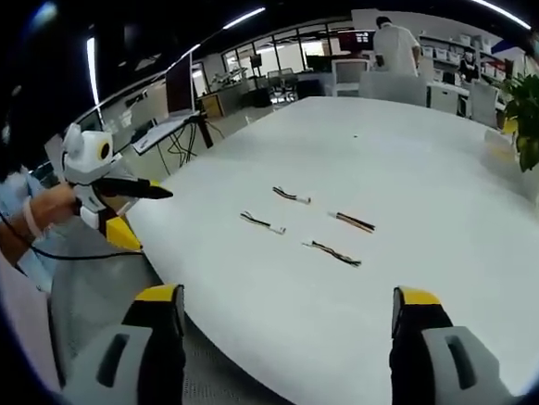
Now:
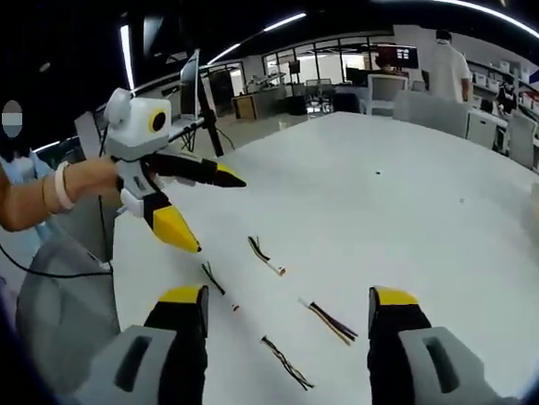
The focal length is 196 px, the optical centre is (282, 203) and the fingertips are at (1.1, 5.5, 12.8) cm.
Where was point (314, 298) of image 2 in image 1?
[338, 210]
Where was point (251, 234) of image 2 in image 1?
[274, 186]
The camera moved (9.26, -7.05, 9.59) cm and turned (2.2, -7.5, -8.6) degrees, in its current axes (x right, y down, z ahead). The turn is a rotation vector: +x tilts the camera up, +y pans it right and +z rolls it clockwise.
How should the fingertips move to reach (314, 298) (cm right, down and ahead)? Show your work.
In image 1: (338, 210)
Lens distortion: too large to triangulate
Depth by eye ≈ 21.3 cm
Right of the camera ≈ 3.8 cm
Down from the camera ≈ 11.3 cm
From the fingertips = (right, down, depth) − fingertips = (3.8, 11.3, 21.3) − (1.1, 5.5, 12.8) = (2.7, 5.8, 8.5) cm
Between the fingers? no
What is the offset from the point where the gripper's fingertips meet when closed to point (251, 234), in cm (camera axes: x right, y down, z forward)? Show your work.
In image 1: (274, 186)
Lens distortion: small
With the camera's turn undone = (274, 186) rotated by (-2.2, 7.5, 8.6) degrees = (302, 194)
Shift in x = 302 − 251 = 51 px
Pixels from centre = 302 − 282 = 20 px
Depth = (focal length × move right − pixels from centre × move ahead) ÷ shift = (196 × 9.26 − 20 × 9.59) ÷ 51 = (1814.96 − 191.8) ÷ 51 = 1623.16 ÷ 51 = 31.8 cm
Right of the camera = (x − centre x) × depth ÷ focal length = (251 − 282) × 31.8 ÷ 196 = -5.0 cm
Down from the camera = (y − centre y) × depth ÷ focal length = (234 − 203) × 31.8 ÷ 196 = 5.0 cm
From the fingertips = (right, down, depth) − fingertips = (-5.0, 5.0, 31.8) − (1.1, 5.5, 12.8) = (-6.1, -0.5, 19.0) cm
Between the fingers? no
